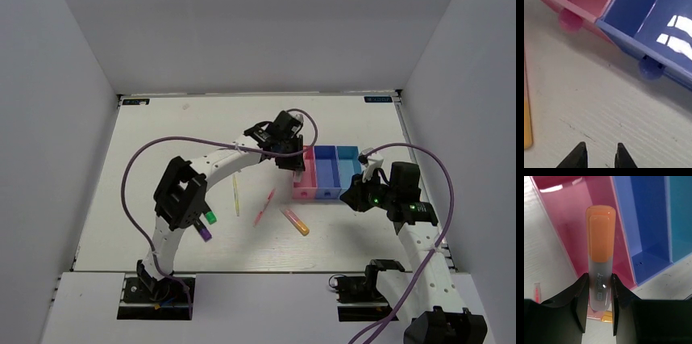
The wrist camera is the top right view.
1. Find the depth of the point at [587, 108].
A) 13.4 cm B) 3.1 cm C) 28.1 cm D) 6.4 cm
C
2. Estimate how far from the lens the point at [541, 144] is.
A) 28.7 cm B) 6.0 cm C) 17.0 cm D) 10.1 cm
A
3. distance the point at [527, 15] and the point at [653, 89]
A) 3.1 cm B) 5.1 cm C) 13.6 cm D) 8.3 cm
C
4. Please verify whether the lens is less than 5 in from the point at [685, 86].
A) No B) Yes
A
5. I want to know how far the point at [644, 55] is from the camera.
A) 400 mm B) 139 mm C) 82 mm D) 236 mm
D
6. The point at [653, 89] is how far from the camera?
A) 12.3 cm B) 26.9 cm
B
